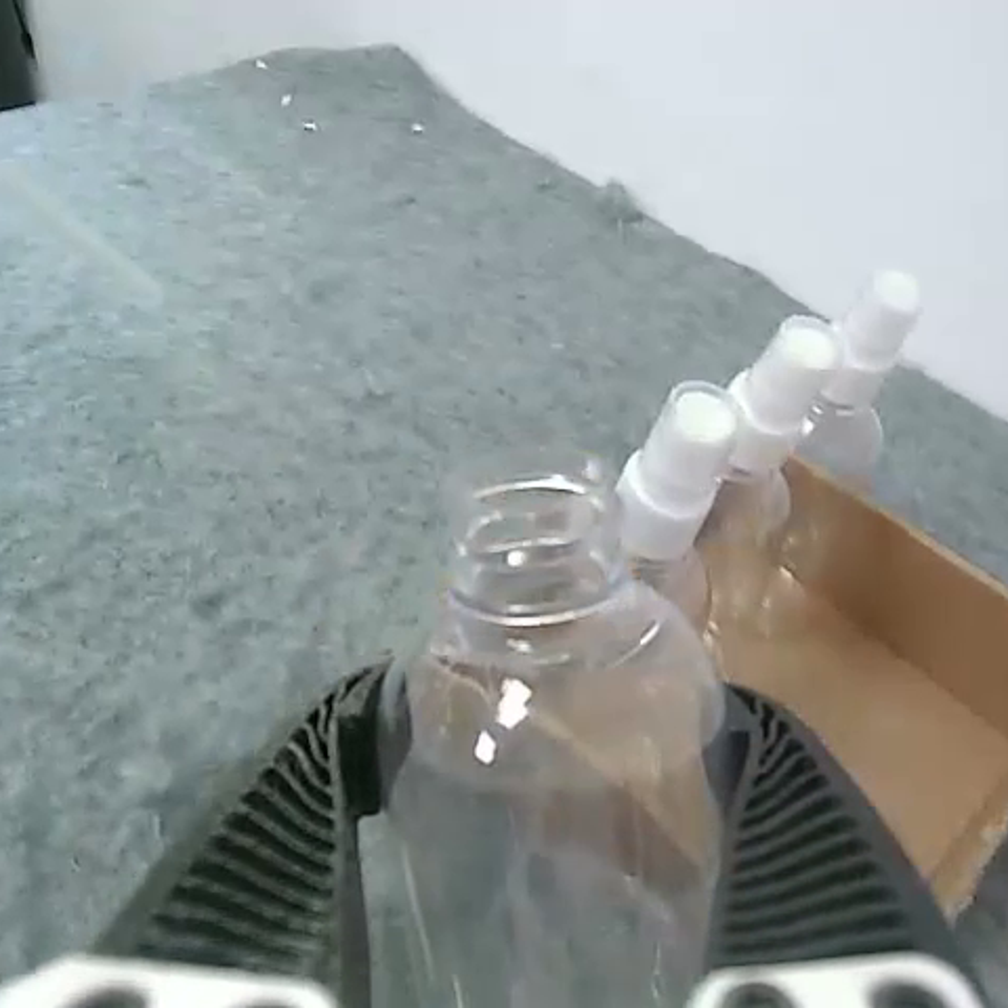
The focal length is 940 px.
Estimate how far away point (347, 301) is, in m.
0.476
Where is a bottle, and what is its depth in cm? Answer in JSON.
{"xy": [553, 719], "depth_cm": 11.9}
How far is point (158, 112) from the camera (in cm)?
59.4
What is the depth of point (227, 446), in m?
0.392
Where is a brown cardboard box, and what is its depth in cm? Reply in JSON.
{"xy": [935, 681], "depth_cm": 35.2}
